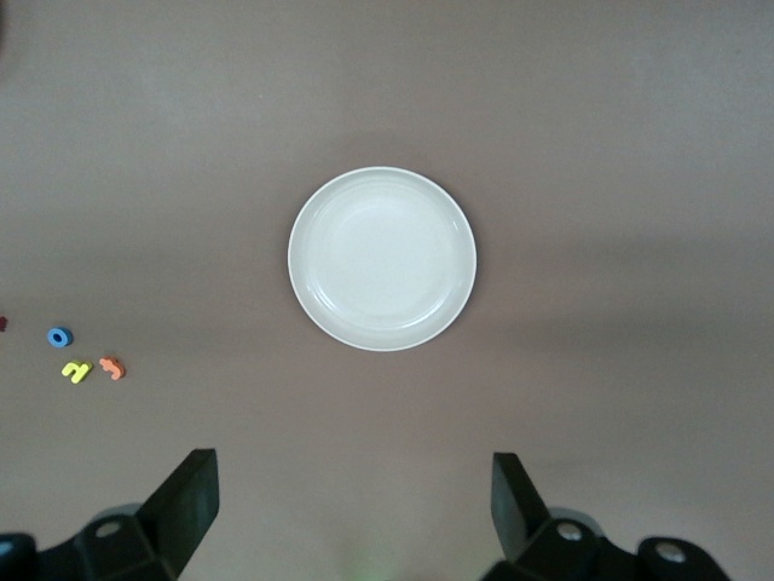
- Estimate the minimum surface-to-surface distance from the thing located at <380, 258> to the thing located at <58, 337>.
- Approx. 0.298 meters
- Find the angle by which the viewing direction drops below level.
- Approx. 73 degrees
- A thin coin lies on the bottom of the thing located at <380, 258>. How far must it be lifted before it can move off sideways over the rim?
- Approx. 0.019 meters
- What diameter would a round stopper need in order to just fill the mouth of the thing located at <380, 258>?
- Approx. 0.188 meters
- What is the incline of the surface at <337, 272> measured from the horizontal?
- Approx. 2 degrees
